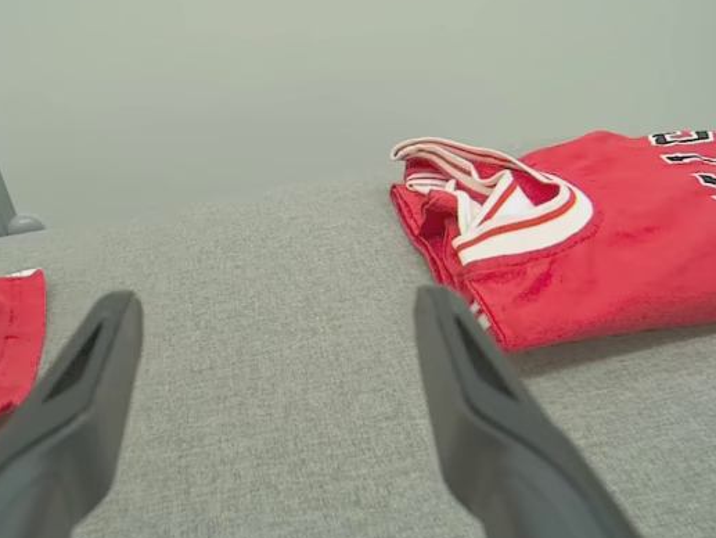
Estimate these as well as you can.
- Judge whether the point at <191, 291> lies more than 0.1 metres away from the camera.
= yes
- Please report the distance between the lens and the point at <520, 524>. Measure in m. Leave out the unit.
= 0.077
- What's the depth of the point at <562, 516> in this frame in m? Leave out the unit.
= 0.075
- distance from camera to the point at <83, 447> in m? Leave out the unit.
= 0.078
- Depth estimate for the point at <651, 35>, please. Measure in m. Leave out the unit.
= 0.827
